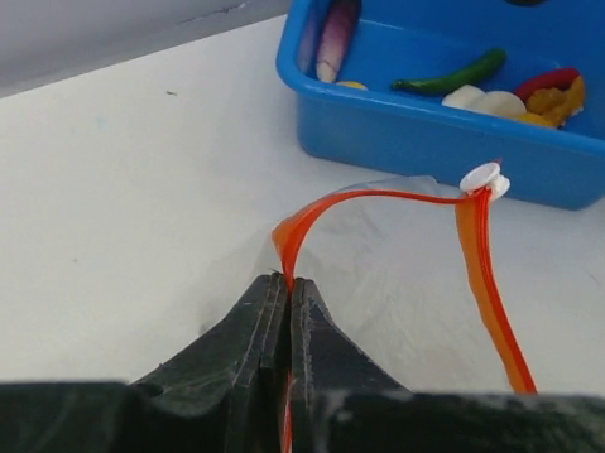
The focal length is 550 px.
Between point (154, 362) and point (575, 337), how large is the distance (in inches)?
15.12

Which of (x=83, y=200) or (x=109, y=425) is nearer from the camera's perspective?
(x=109, y=425)

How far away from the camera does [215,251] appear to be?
51.5 centimetres

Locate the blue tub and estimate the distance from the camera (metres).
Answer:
[471,144], 0.512 metres

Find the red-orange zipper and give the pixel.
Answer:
(490, 284)

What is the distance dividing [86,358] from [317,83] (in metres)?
0.30

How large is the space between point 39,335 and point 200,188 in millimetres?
198

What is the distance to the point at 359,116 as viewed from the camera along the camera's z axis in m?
0.51

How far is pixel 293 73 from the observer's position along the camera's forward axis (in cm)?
47.9

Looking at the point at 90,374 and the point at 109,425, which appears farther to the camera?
the point at 90,374

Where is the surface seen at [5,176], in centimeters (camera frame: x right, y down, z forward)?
(-28.9, -4.9, 53.3)

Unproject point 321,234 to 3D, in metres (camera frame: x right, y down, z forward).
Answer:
(0.019, 0.007, 0.537)

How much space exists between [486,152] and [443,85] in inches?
6.50

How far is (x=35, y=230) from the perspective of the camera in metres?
0.51

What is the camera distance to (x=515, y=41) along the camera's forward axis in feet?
2.33

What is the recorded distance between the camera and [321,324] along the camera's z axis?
0.348ft

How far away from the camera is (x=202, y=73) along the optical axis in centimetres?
64.0

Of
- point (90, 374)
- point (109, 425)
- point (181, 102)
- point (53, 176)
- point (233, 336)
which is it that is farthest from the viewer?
point (181, 102)

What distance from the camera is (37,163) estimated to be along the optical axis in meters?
0.55
